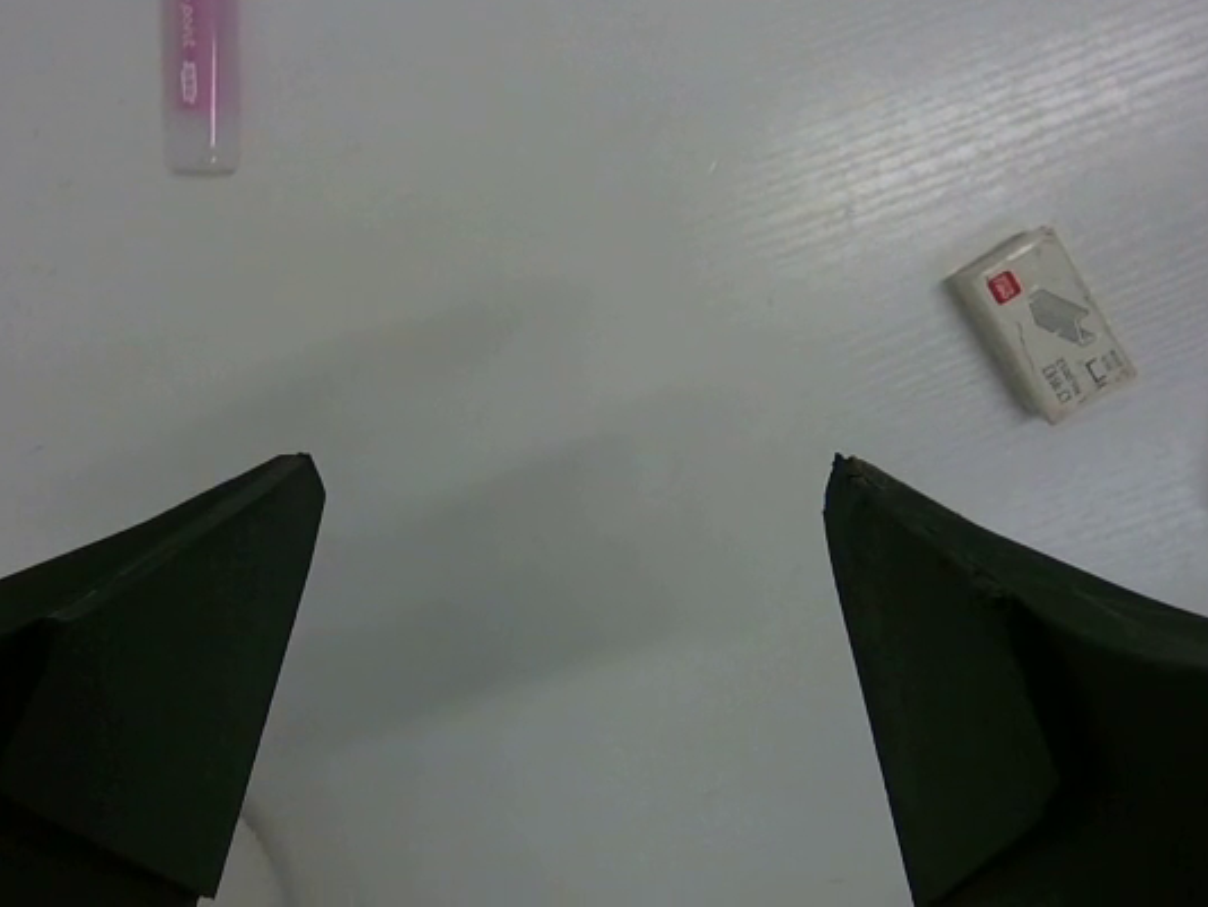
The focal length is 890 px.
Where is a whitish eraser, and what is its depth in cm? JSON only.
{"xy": [1043, 322], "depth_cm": 27.4}
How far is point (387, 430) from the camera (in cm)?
30.6
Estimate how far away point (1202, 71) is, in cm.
27.6
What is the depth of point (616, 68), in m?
0.289
